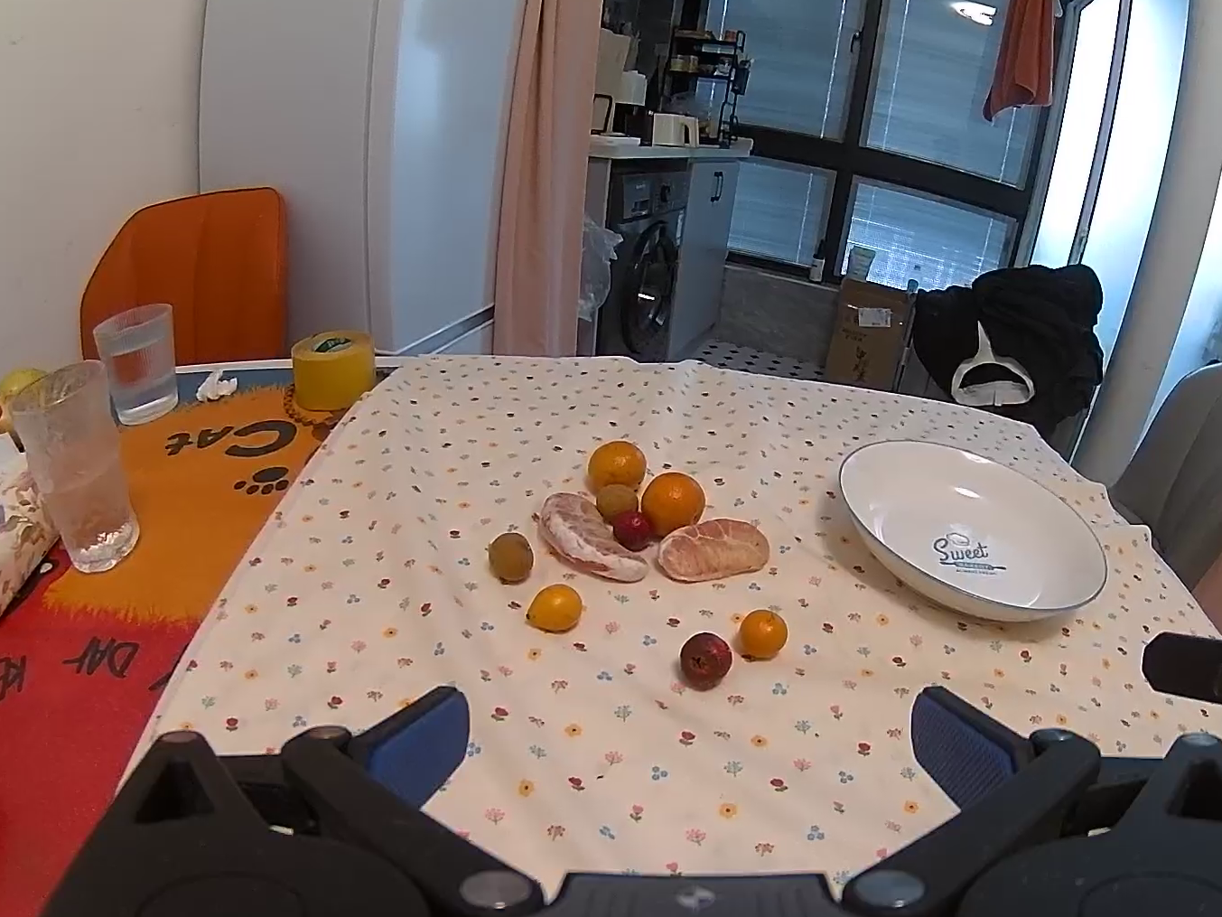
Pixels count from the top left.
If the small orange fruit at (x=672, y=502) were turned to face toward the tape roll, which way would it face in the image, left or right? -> Left
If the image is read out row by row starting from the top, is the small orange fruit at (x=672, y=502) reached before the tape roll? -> No
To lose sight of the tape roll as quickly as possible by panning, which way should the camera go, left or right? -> Right
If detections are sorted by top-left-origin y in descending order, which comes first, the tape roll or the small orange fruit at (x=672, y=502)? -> The small orange fruit
